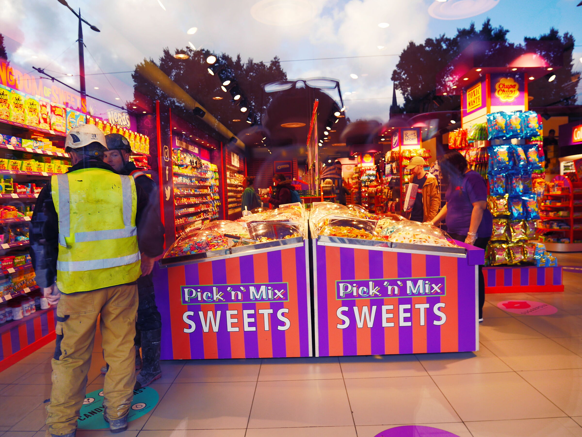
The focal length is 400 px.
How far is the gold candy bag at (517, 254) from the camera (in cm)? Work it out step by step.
Edge pixels: (515, 242), (517, 263)
Actual span ~ 25.4 cm
Span in the image = sqrt((517 - 515)**2 + (263 - 242)**2) = 21 px
Distance from the camera = focal length * actual span / span in the image = 400 * 25.4 / 21 = 483.8 cm
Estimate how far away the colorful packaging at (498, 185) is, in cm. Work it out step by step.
Edge pixels: (497, 173), (497, 195)
Actual span ~ 27.7 cm
Span in the image = 195 - 173 = 22 px
Distance from the camera = focal length * actual span / span in the image = 400 * 27.7 / 22 = 503.6 cm
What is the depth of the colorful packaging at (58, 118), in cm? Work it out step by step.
Edge pixels: (58, 105), (58, 131)
Actual span ~ 27.5 cm
Span in the image = 131 - 105 = 26 px
Distance from the camera = focal length * actual span / span in the image = 400 * 27.5 / 26 = 423.1 cm
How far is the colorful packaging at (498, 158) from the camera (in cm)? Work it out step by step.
Edge pixels: (502, 144), (502, 172)
Actual span ~ 32.1 cm
Span in the image = 172 - 144 = 28 px
Distance from the camera = focal length * actual span / span in the image = 400 * 32.1 / 28 = 458.6 cm
